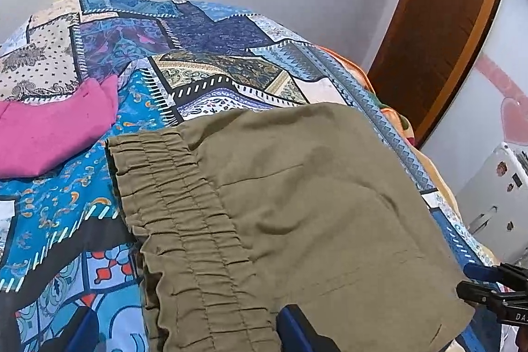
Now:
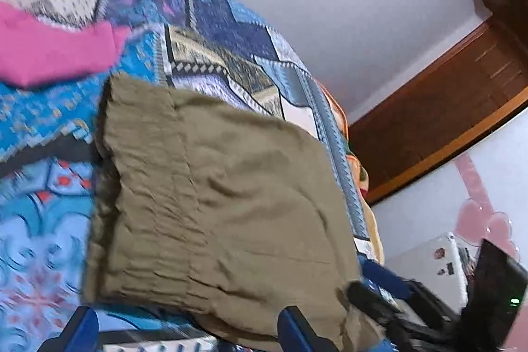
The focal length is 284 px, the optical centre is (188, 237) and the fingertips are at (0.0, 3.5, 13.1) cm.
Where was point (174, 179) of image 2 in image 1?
[217, 242]
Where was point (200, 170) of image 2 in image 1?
[244, 216]
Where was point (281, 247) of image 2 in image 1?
[357, 265]
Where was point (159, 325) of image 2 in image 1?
out of view
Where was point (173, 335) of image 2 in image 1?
out of view
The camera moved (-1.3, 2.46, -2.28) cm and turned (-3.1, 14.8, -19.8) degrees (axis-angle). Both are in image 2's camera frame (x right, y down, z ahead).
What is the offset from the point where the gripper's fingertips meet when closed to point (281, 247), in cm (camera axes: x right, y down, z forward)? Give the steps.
Match in image 1: (357, 265)
Lens distortion: too large to triangulate
Depth by eye ~ 18.7 cm
Right of the camera ~ 6.4 cm
Down from the camera ~ 0.7 cm
From the fingertips = (right, down, depth) - fingertips = (6.4, 0.7, 18.7) - (0.0, 3.5, 13.1) = (6.4, -2.8, 5.6) cm
Between the fingers? no
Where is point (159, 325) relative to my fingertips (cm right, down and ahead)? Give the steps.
Match in image 1: out of view, so can't triangulate
Depth by eye ~ 14.4 cm
Right of the camera = (x - centre x) * depth / focal length = (159 - 188) * 14.4 / 284 = -1.5 cm
Down from the camera = (y - centre y) * depth / focal length = (325 - 237) * 14.4 / 284 = 4.5 cm
From the fingertips = (right, down, depth) - fingertips = (-1.5, 4.5, 14.4) - (0.0, 3.5, 13.1) = (-1.5, 1.0, 1.3) cm
Between the fingers? maybe
